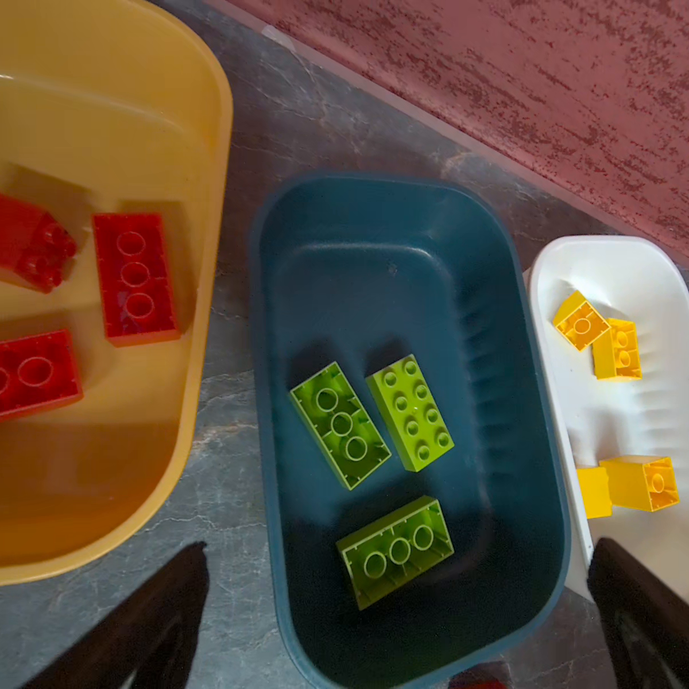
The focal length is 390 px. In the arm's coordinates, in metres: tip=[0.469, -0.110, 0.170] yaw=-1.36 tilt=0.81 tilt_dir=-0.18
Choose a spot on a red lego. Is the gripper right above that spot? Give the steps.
Red lego: pixel (11, 379)
Where the gripper would land: (300, 501)
Offset right in the picture ≈ -0.136 m
Offset up in the picture ≈ 0.057 m
Picture right, in the arm's axes = (cos(yaw), sin(yaw)) = (cos(-1.36), sin(-1.36)) = (0.209, -0.978)
Picture up, in the arm's axes = (-sin(yaw), cos(yaw)) = (0.978, 0.209)
Move = offset right · picture right + offset up · picture up = -0.136 · (0.209, -0.978) + 0.057 · (0.978, 0.209) = (0.027, 0.145) m
Target = tip + move = (0.469, -0.110) + (0.027, 0.145) = (0.496, 0.035) m
Length of the move = √(0.027² + 0.145²) = 0.147 m
Lined up (within 0.02 m)? 0.147 ≥ 0.02, so no
